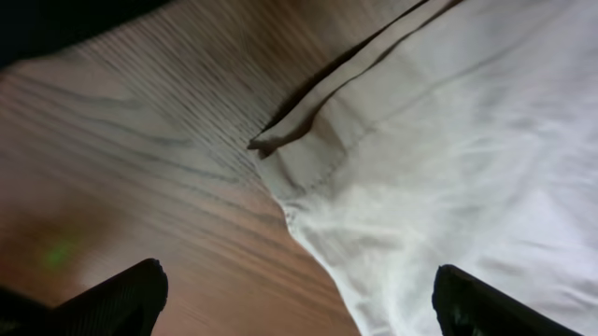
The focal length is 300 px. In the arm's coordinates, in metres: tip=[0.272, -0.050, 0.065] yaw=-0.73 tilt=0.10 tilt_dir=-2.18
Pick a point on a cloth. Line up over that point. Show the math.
Cloth: pixel (426, 162)
Going straight down, the gripper lands at: (297, 155)
Offset right in the picture ≈ 0.069 m
Offset up in the picture ≈ -0.004 m
Picture right, in the arm's axes = (cos(yaw), sin(yaw)) = (cos(-0.73), sin(-0.73)) = (0.745, -0.667)
Picture up, in the arm's axes = (-sin(yaw), cos(yaw)) = (0.667, 0.745)
Move = offset right × picture right + offset up × picture up = 0.069 × (0.745, -0.667) + (-0.004) × (0.667, 0.745) = (0.049, -0.049) m
Goal = tip + move = (0.272, -0.050) + (0.049, -0.049) = (0.321, -0.099) m
Distance to move = √(0.049² + (-0.049)²) = 0.069 m
Lined up already (within 0.02 m)? 0.069 ≥ 0.02, so no
